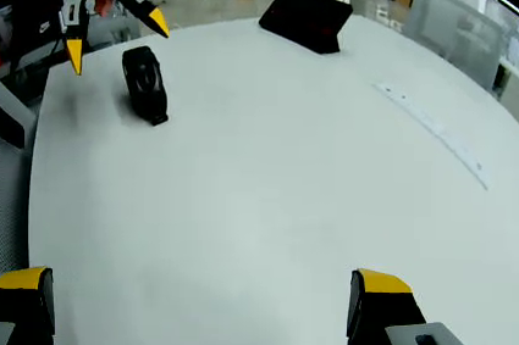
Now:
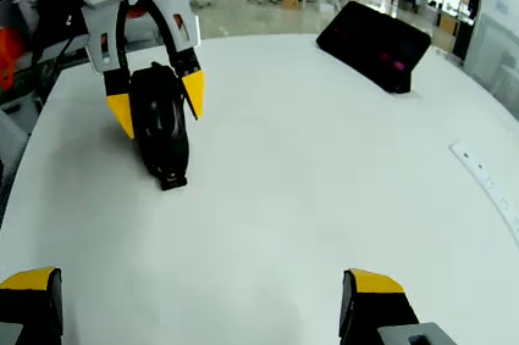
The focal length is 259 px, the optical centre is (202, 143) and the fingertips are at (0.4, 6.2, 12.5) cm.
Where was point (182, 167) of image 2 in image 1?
[165, 109]
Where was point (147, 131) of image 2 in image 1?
[137, 85]
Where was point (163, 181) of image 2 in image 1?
[152, 119]
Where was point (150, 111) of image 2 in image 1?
[140, 71]
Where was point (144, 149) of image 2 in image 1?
[137, 101]
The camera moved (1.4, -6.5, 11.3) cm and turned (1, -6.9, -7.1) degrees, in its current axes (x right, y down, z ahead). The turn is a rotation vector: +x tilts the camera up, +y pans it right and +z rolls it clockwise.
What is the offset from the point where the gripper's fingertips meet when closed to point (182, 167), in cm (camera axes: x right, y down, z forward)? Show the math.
In image 1: (165, 109)
Lens distortion: small
Without the rotation = (165, 109) rotated by (-1, 6.9, 7.1) degrees = (201, 112)
Shift in y = 112 - 167 = -55 px
Pixels from centre = 112 - 143 = -31 px
Depth = (focal length × move down - pixels from centre × move ahead) / shift = (259 × (-6.5) - (-31) × 11.3) / (-55) = (-1683.5 - (-350.3)) / (-55) = -1333.2 / (-55) = 24.2 cm
Right of the camera = (x - centre x) × depth / focal length = (182 - 202) × 24.2 / 259 = -1.9 cm
Down from the camera = (y - centre y) × depth / focal length = (167 - 143) × 24.2 / 259 = 2.2 cm
Offset = (right, down, depth) - fingertips = (-1.9, 2.2, 24.2) - (0.4, 6.2, 12.5) = (-2.3, -4.0, 11.7) cm
If I closed now, would that point be between the fingertips? no
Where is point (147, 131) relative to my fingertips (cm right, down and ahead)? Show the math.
In image 1: (137, 85)
Lens distortion: small
Without the rotation = (137, 85) rotated by (-1, 6.9, 7.1) degrees = (177, 85)
Shift in y = 85 - 131 = -46 px
Pixels from centre = 85 - 143 = -58 px
Depth = (focal length × move down - pixels from centre × move ahead) / shift = (259 × (-6.5) - (-58) × 11.3) / (-46) = (-1683.5 - (-655.4)) / (-46) = -1028.1 / (-46) = 22.3 cm
Right of the camera = (x - centre x) × depth / focal length = (147 - 202) × 22.3 / 259 = -4.7 cm
Down from the camera = (y - centre y) × depth / focal length = (131 - 143) × 22.3 / 259 = -1.0 cm
Offset = (right, down, depth) - fingertips = (-4.7, -1.0, 22.3) - (0.4, 6.2, 12.5) = (-5.1, -7.2, 9.8) cm
If I closed now, would that point be between the fingertips? no
